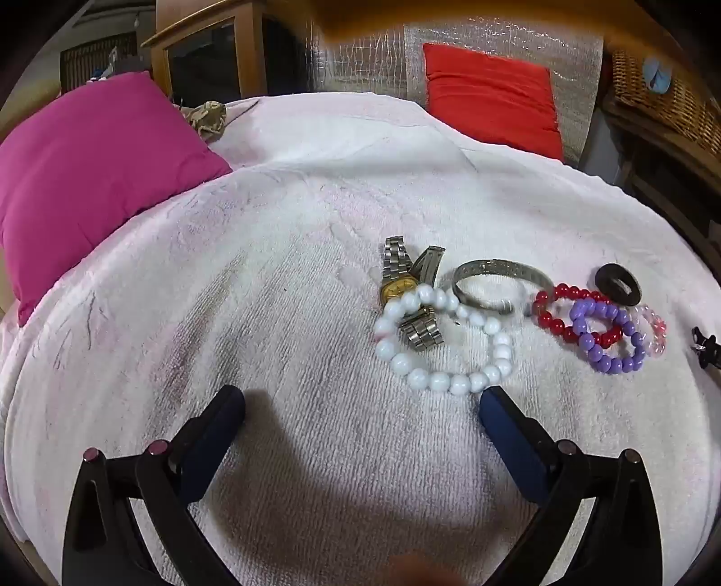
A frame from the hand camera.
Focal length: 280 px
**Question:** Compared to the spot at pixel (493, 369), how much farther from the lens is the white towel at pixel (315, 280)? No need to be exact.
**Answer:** 3 cm

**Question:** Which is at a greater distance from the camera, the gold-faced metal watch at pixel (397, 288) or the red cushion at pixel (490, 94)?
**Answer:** The red cushion

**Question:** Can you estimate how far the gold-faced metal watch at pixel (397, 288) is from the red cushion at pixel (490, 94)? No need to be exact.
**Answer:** 78 cm

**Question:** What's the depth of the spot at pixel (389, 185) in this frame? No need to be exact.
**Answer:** 26 cm

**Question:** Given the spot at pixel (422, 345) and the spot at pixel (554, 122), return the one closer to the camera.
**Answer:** The spot at pixel (422, 345)

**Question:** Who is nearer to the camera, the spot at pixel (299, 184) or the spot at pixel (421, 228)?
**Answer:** The spot at pixel (421, 228)

